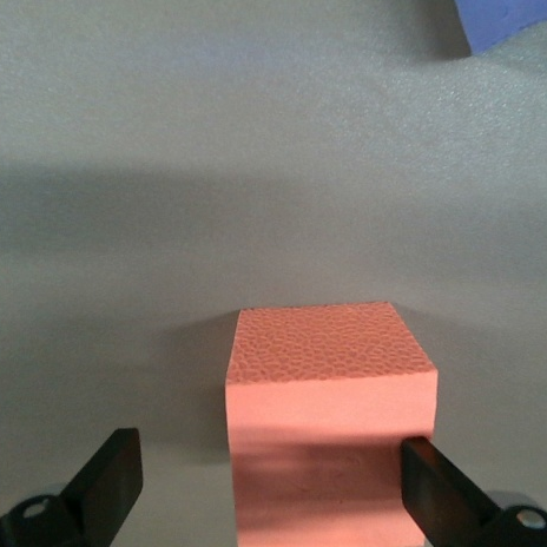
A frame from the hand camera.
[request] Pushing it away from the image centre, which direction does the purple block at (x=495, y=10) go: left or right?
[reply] right
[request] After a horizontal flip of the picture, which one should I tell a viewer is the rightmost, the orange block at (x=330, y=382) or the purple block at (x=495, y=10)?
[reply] the orange block
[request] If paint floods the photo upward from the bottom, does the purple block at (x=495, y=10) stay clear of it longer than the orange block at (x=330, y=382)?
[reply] yes
